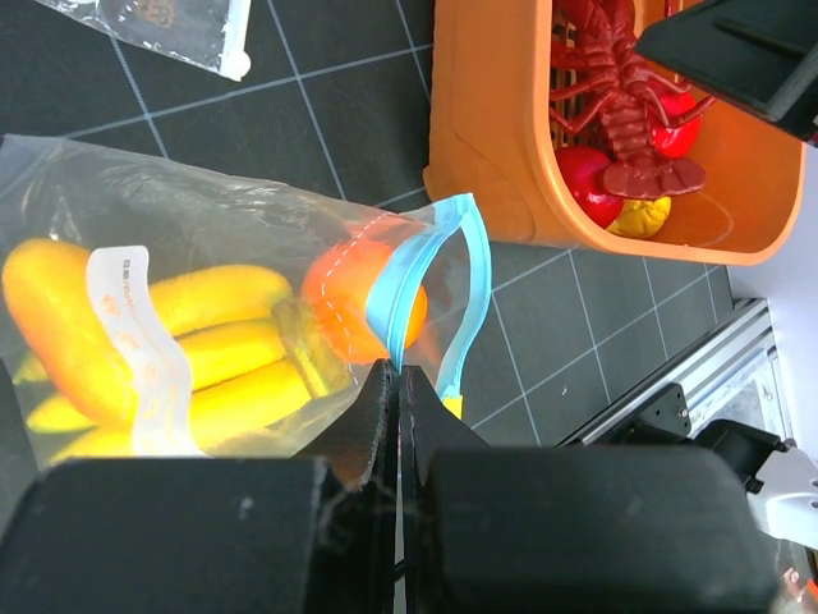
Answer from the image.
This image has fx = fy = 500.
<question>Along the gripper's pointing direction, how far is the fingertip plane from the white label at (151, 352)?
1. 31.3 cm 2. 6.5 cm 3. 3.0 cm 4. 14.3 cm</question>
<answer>2</answer>
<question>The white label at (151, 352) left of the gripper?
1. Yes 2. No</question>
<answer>1</answer>
